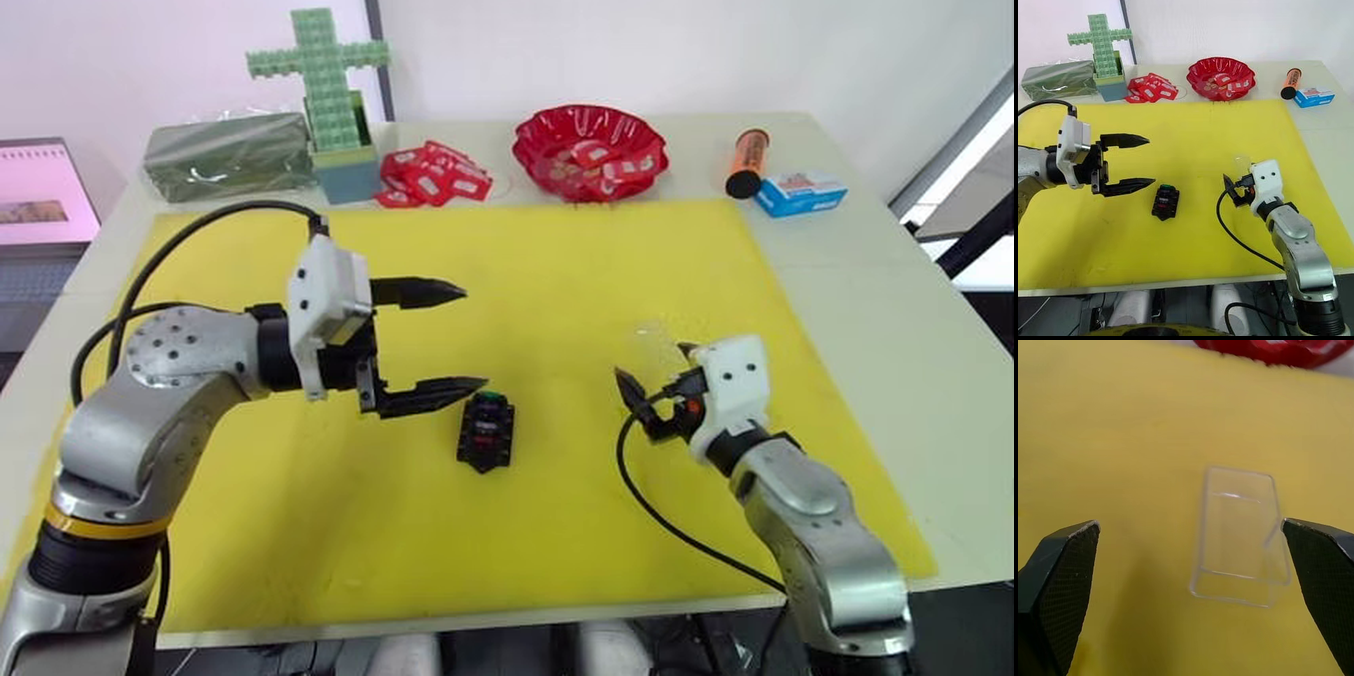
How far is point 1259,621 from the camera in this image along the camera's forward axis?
0.102 metres

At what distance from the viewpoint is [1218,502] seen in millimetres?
144

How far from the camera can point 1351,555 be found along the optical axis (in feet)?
0.231

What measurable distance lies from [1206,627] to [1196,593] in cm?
1.3

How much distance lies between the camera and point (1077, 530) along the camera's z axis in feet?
0.267

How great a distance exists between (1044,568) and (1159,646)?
0.175 ft

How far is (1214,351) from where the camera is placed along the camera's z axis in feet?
1.022

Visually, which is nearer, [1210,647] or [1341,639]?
[1341,639]

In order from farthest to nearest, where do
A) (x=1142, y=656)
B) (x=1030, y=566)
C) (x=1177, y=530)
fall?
(x=1177, y=530) → (x=1142, y=656) → (x=1030, y=566)

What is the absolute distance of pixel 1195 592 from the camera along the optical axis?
4.38 inches

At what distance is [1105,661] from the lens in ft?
0.287

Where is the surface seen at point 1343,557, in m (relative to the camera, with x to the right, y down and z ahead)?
(0.039, 0.012, 0.071)

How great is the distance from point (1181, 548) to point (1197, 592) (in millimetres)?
21

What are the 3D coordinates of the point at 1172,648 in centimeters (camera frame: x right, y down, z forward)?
(-0.5, 4.9, 9.6)

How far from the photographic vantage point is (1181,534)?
128 mm

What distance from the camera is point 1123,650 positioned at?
0.300 ft

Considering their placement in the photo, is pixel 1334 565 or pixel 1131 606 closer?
pixel 1334 565

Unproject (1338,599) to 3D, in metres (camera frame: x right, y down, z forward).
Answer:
(0.039, 0.024, 0.073)

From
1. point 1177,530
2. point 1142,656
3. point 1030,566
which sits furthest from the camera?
point 1177,530

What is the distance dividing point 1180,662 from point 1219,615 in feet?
0.074

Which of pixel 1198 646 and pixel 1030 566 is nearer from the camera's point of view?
pixel 1030 566
